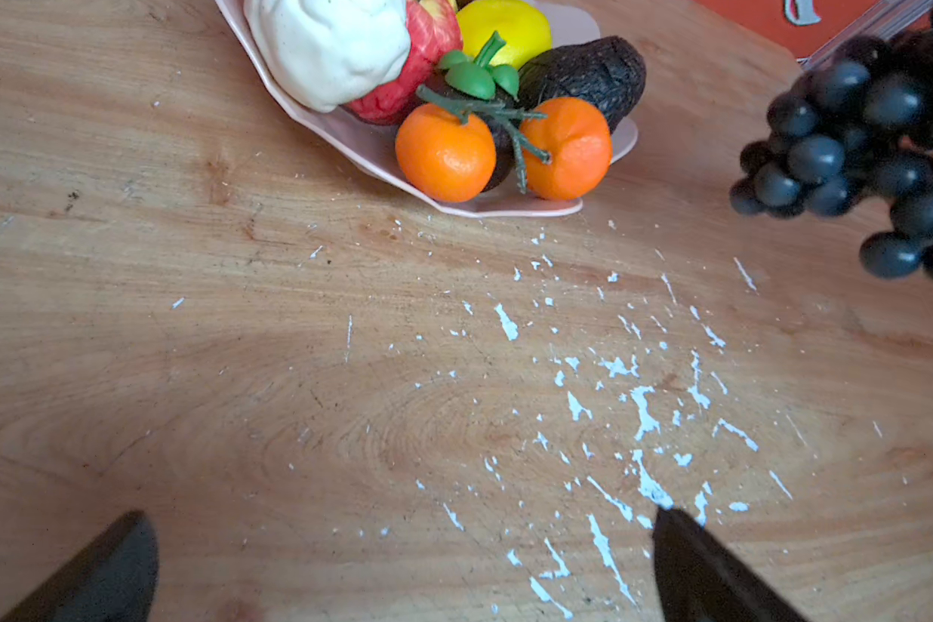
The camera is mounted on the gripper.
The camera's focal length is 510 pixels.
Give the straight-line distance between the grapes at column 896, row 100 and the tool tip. 10.0 inches.
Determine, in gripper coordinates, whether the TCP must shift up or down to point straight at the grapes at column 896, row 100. Up.
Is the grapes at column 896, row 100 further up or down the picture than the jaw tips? Up.
